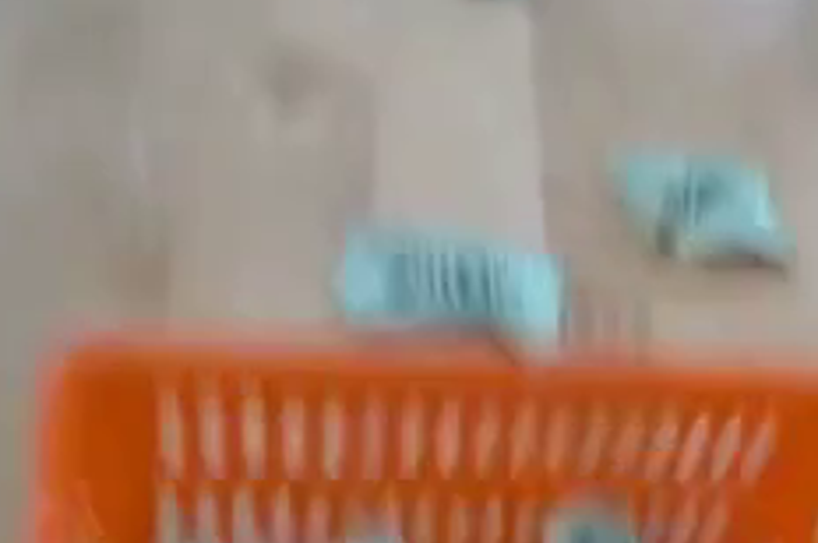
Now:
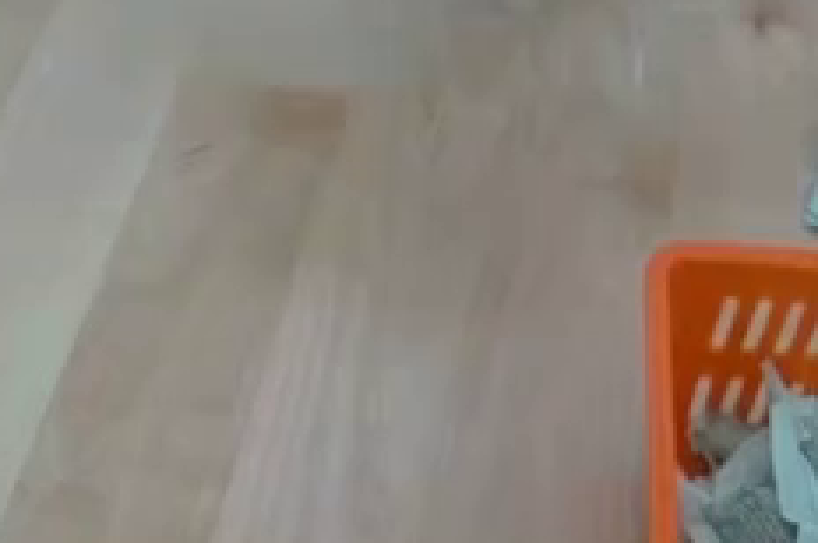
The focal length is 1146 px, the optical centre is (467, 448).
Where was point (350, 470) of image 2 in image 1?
out of view
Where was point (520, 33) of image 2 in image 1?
[0, 102]
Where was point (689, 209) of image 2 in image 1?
[190, 300]
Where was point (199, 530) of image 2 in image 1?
out of view
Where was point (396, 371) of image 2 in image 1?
out of view
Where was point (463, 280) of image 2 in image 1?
out of view
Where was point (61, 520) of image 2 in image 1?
out of view
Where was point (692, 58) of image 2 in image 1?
[206, 132]
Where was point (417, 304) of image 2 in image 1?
out of view
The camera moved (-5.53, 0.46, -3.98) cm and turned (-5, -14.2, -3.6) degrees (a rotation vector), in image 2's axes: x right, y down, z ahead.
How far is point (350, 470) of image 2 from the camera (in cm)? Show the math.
Match in image 1: out of view, so can't triangulate
Depth ~ 26.7 cm
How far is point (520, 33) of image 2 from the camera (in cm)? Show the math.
Match in image 1: (0, 102)
Lens distortion: small
Corrected for the turn = (0, 102) rotated by (5, 14.2, 3.6) degrees = (322, -4)
Parallax in x = 322 - 520 = -198 px
Pixels from centre = 322 - 467 = -145 px
Depth = (focal length * move right - pixels from centre * move ahead) / parallax = (1146 * (-5.53) - (-145) * (-3.98)) / (-198) = (-6337.38 - 577.1) / (-198) = -6914.48 / (-198) = 34.9 cm
